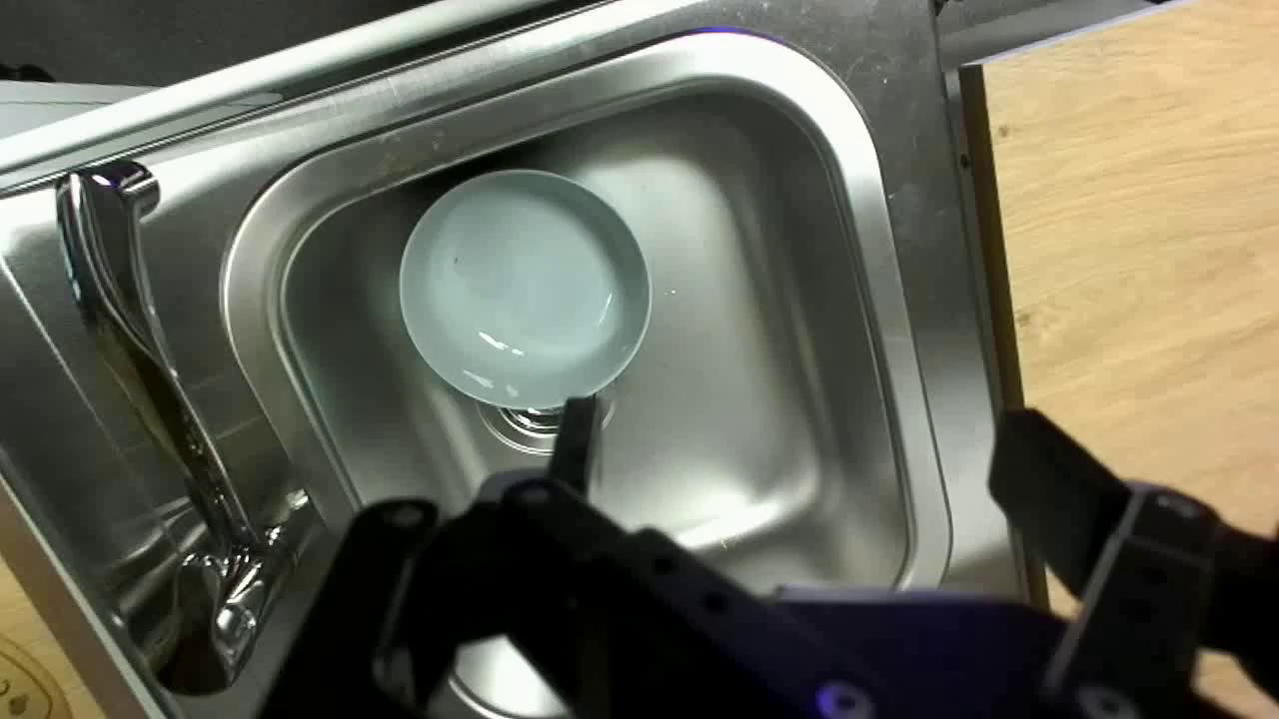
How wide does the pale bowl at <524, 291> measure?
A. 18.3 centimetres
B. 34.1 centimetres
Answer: A. 18.3 centimetres
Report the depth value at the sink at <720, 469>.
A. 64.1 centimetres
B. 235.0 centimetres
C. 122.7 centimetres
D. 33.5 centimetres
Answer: A. 64.1 centimetres
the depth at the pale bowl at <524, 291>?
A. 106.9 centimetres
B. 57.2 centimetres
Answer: B. 57.2 centimetres
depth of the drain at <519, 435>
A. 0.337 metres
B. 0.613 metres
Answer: B. 0.613 metres
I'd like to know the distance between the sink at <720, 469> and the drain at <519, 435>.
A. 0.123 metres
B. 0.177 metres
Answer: B. 0.177 metres
